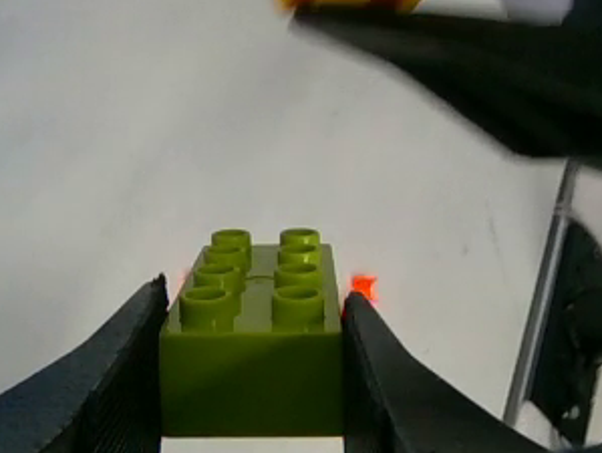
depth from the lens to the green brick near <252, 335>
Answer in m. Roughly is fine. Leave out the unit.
0.13
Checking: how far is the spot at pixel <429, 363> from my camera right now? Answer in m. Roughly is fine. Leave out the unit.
0.55
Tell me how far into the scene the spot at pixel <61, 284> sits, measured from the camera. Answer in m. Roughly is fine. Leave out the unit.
0.38
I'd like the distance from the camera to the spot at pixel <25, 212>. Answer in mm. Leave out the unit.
372
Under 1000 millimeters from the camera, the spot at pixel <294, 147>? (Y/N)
Y
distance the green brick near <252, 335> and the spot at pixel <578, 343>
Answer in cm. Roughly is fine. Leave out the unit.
59
